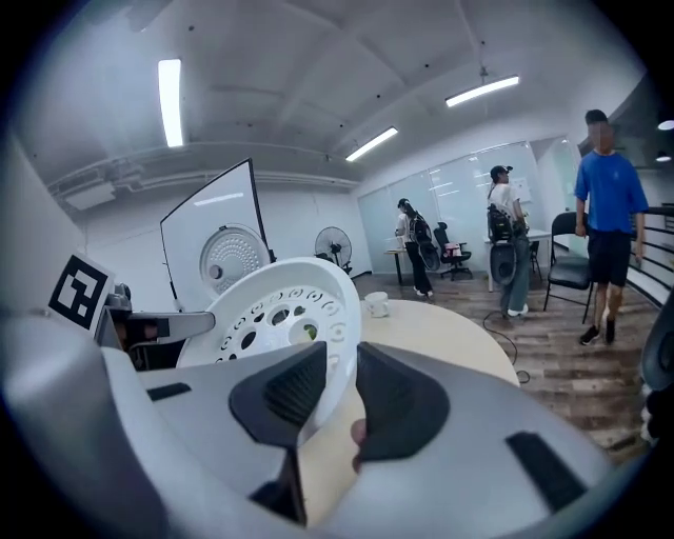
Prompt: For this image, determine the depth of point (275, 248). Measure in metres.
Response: 3.20 m

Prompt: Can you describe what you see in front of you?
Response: I see my gripper near a white plastic basket with holes on a round table, in a bright room with a wooden-look floor, office chairs, a fan and three people in the background.

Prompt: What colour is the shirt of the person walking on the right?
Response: The shirt is blue.

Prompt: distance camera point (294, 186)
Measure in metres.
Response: 3.57 m

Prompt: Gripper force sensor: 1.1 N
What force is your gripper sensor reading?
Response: 1.1 N

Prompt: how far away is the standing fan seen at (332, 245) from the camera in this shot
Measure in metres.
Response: 2.85 m

